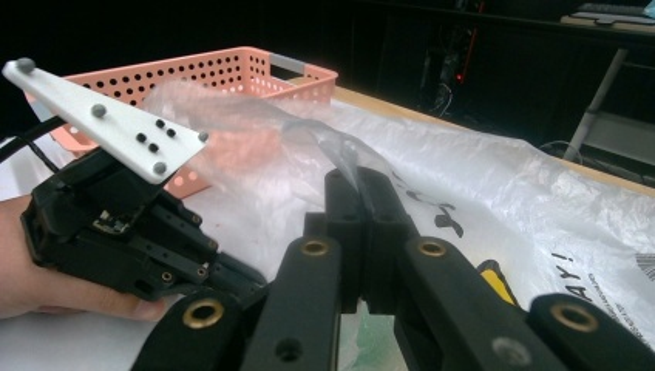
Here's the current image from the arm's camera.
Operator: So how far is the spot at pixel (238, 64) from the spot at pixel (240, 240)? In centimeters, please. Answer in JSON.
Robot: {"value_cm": 35}
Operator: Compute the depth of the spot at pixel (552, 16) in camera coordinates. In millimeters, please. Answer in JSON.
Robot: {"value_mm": 1518}
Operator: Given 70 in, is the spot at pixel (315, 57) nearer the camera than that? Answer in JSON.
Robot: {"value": true}
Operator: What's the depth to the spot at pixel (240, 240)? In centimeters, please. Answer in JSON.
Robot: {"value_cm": 29}
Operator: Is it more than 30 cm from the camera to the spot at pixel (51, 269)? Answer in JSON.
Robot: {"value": false}
